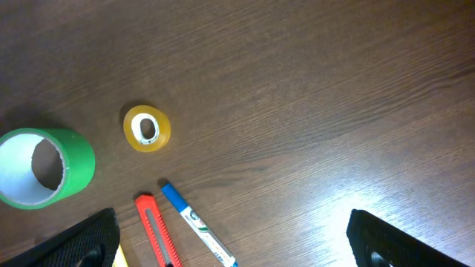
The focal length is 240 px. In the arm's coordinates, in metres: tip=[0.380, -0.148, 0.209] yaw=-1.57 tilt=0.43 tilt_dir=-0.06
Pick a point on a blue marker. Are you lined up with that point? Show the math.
Blue marker: pixel (198, 226)
Where the gripper would land: (231, 159)
Error right in the image ≈ -0.040 m
Error up in the image ≈ -0.083 m
Image right, in the arm's axes = (cos(yaw), sin(yaw)) = (cos(-1.57), sin(-1.57)) = (0.001, -1.000)
Image up, in the arm's axes = (-sin(yaw), cos(yaw)) = (1.000, 0.001)
Move = error right × image right + error up × image up = -0.040 × (0.001, -1.000) + (-0.083) × (1.000, 0.001) = (-0.083, 0.040) m
Target = tip + move = (0.380, -0.148) + (-0.083, 0.040) = (0.297, -0.108) m
Distance to move = √((-0.083)² + 0.040²) = 0.092 m
Lined up (within 0.02 m)? 0.092 ≥ 0.02, so no
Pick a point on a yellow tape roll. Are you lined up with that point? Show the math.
Yellow tape roll: pixel (142, 112)
Where the gripper would land: (231, 159)
Error right in the image ≈ -0.107 m
Error up in the image ≈ 0.058 m
Image right, in the arm's axes = (cos(yaw), sin(yaw)) = (cos(-1.57), sin(-1.57)) = (0.001, -1.000)
Image up, in the arm's axes = (-sin(yaw), cos(yaw)) = (1.000, 0.001)
Move = error right × image right + error up × image up = -0.107 × (0.001, -1.000) + 0.058 × (1.000, 0.001) = (0.058, 0.107) m
Target = tip + move = (0.380, -0.148) + (0.058, 0.107) = (0.438, -0.041) m
Distance to move = √(0.058² + 0.107²) = 0.122 m
Lined up (within 0.02 m)? 0.122 ≥ 0.02, so no
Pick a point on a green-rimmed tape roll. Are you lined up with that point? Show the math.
Green-rimmed tape roll: pixel (24, 193)
Where the gripper would land: (231, 159)
Error right in the image ≈ -0.241 m
Error up in the image ≈ -0.038 m
Image right, in the arm's axes = (cos(yaw), sin(yaw)) = (cos(-1.57), sin(-1.57)) = (0.001, -1.000)
Image up, in the arm's axes = (-sin(yaw), cos(yaw)) = (1.000, 0.001)
Move = error right × image right + error up × image up = -0.241 × (0.001, -1.000) + (-0.038) × (1.000, 0.001) = (-0.038, 0.241) m
Target = tip + move = (0.380, -0.148) + (-0.038, 0.241) = (0.342, 0.093) m
Distance to move = √((-0.038)² + 0.241²) = 0.244 m
Lined up (within 0.02 m)? 0.244 ≥ 0.02, so no
